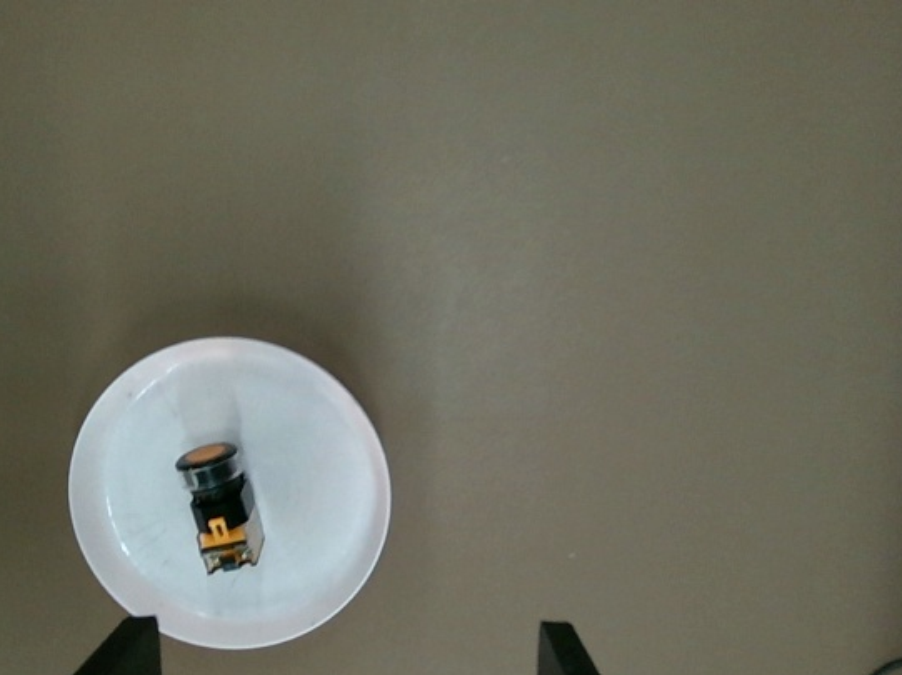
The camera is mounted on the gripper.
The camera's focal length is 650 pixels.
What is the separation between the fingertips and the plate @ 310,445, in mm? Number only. 224
